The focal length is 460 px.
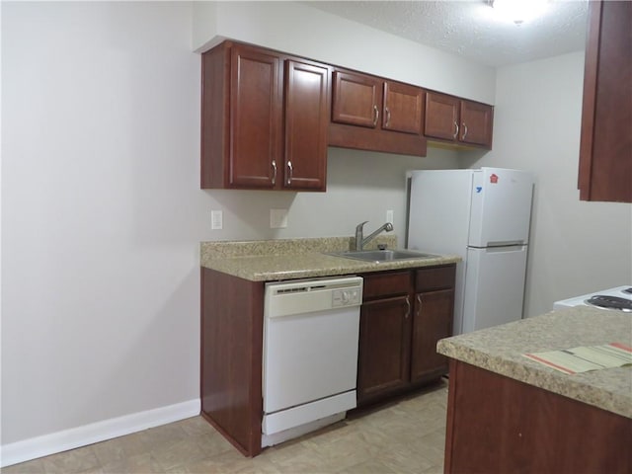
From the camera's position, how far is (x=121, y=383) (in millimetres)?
2490

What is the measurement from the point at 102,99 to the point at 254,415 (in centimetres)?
175

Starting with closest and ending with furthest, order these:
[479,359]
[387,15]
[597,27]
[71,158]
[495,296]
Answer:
[597,27]
[479,359]
[71,158]
[387,15]
[495,296]

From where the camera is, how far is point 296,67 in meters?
2.60

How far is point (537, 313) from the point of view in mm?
3641

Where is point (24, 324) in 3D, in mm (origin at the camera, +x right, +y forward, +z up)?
(-1379, 2188, -413)

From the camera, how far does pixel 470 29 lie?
292cm

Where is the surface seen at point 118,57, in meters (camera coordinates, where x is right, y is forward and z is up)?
(-1.01, 2.35, 0.91)

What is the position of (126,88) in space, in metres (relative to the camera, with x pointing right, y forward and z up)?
(-0.98, 2.39, 0.77)

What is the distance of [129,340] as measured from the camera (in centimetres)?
250

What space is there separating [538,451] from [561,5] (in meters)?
2.42

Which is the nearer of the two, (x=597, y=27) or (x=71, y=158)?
(x=597, y=27)

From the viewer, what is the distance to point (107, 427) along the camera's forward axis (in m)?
2.44

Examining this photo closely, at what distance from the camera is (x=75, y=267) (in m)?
2.31

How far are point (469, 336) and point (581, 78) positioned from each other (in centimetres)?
289

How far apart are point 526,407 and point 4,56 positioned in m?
2.42

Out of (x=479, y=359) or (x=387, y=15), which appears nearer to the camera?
(x=479, y=359)

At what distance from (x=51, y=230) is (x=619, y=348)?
233 centimetres

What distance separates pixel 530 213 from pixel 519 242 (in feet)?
0.91

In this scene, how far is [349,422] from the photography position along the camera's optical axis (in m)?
2.68

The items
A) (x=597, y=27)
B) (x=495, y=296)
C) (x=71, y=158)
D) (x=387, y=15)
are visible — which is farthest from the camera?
(x=495, y=296)

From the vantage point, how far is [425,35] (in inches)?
120
